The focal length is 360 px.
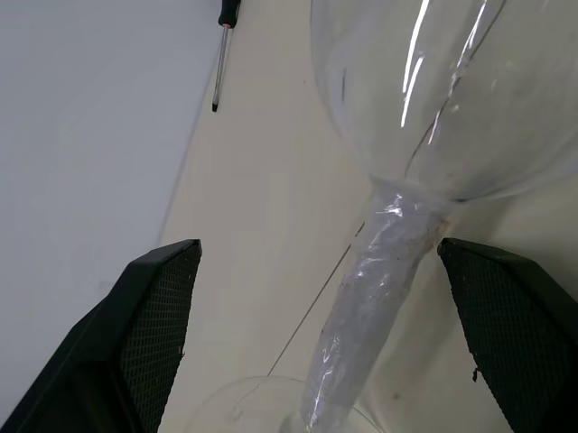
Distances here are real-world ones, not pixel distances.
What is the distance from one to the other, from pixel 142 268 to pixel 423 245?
0.235 ft

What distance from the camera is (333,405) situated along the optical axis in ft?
0.405

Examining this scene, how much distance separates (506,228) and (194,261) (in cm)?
8.4

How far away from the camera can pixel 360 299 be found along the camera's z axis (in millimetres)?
108

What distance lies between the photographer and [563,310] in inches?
2.42

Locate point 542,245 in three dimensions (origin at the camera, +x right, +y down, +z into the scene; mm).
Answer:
(66, 8, 91)

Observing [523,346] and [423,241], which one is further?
[423,241]

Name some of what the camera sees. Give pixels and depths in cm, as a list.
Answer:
- stem (376,270): 10.5 cm

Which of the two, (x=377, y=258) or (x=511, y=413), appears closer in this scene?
(x=511, y=413)

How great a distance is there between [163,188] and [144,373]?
0.500m

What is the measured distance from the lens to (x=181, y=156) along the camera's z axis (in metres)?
0.516

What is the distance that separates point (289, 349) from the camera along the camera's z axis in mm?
194

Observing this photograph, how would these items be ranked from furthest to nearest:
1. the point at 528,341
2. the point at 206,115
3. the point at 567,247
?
the point at 206,115
the point at 567,247
the point at 528,341

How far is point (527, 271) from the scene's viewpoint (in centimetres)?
7.1

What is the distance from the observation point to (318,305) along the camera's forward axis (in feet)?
0.570

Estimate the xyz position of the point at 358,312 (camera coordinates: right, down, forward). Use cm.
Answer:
(2.3, 3.0, 10.9)

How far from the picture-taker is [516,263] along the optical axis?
7.4cm
